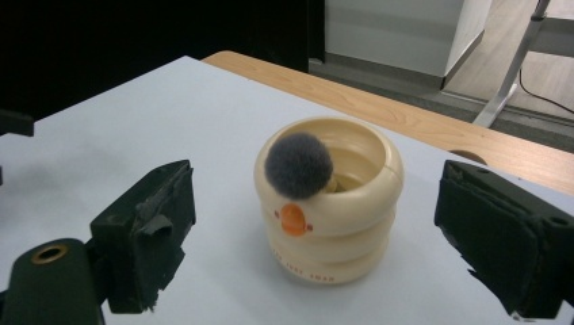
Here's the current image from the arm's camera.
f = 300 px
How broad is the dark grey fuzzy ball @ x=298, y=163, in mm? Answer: 34 mm.
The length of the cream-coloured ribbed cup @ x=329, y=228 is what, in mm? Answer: 125 mm.
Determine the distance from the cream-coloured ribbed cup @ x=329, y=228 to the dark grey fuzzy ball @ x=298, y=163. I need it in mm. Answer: 53 mm.
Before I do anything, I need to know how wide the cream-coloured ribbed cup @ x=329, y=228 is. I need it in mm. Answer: 88 mm.
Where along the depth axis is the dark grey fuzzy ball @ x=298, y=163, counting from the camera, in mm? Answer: 147 mm.
